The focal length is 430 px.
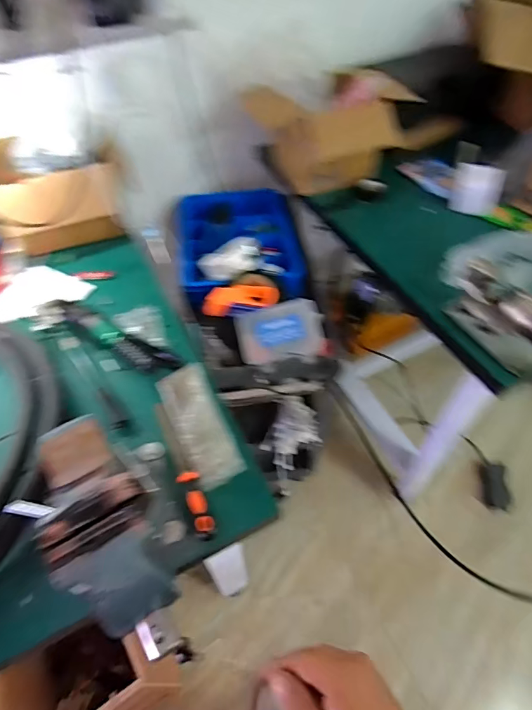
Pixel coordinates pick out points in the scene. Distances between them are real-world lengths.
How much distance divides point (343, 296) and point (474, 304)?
3.219ft

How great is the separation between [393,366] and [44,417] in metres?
1.313

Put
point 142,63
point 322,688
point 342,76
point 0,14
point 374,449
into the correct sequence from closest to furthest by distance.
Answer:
1. point 322,688
2. point 0,14
3. point 142,63
4. point 342,76
5. point 374,449

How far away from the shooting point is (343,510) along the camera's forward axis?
55.85 inches

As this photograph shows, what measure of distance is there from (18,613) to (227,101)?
1.146 meters

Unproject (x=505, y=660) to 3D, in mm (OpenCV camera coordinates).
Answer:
(691, 882, 1234)

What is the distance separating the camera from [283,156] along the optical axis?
1140mm

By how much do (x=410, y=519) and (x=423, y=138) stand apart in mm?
1102

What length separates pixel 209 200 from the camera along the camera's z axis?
126.3 cm

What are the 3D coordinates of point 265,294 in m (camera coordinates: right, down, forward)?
(-0.002, -0.142, 1.003)

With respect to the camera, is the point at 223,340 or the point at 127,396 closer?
the point at 127,396

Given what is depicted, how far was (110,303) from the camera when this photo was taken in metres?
0.910

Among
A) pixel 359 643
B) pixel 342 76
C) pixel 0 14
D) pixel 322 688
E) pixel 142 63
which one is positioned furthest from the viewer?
pixel 359 643

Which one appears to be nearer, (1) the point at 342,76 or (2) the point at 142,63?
(2) the point at 142,63

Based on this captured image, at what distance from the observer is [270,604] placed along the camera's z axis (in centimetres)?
125.4

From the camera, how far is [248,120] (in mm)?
1151

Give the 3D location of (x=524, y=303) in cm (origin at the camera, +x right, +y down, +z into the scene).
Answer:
(44.5, -8.8, 73.5)

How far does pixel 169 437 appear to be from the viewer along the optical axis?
0.715 m

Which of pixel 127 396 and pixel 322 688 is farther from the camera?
pixel 127 396

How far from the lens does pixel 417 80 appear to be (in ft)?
3.633

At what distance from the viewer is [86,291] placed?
0.938m

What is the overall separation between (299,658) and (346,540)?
3.698 ft

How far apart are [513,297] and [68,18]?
873mm
